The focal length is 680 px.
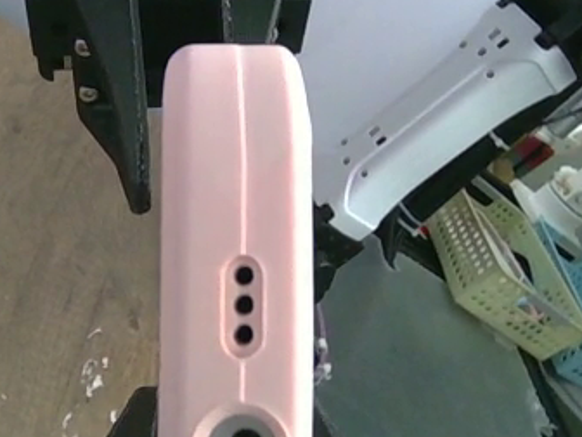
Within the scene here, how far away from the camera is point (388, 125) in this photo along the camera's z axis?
0.501 meters

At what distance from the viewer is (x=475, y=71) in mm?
474

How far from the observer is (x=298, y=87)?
0.070 metres

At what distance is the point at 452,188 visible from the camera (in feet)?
2.946

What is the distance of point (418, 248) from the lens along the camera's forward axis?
1.001m

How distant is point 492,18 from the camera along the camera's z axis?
18.87 inches

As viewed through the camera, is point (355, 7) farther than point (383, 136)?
Yes

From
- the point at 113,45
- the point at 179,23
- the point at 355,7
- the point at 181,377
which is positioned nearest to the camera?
the point at 181,377

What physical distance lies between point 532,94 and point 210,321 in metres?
0.457

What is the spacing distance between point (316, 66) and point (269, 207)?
0.773 metres

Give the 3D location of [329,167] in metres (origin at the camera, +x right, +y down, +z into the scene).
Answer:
(0.029, -0.039, 0.523)

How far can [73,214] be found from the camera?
56.5 cm

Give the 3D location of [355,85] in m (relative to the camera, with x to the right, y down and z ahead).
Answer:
(0.078, -0.162, 0.833)

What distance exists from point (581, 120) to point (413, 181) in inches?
17.16

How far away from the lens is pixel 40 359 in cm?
44.6

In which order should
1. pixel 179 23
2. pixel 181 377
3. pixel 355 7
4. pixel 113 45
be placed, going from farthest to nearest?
pixel 355 7 → pixel 179 23 → pixel 113 45 → pixel 181 377

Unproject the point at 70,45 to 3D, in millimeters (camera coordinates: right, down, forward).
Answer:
(-84, -65, 247)

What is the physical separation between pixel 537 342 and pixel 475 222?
186mm

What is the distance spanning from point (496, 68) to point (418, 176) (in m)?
0.094

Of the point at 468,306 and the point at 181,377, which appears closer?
the point at 181,377

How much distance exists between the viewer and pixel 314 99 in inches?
33.05
